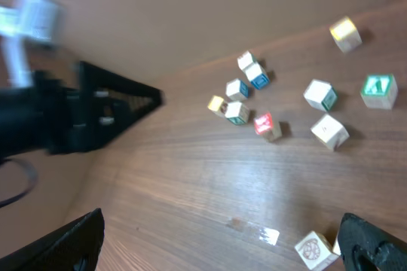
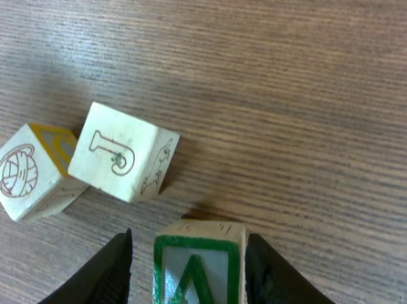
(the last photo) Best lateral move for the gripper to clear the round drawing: right.
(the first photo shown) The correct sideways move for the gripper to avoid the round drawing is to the left.
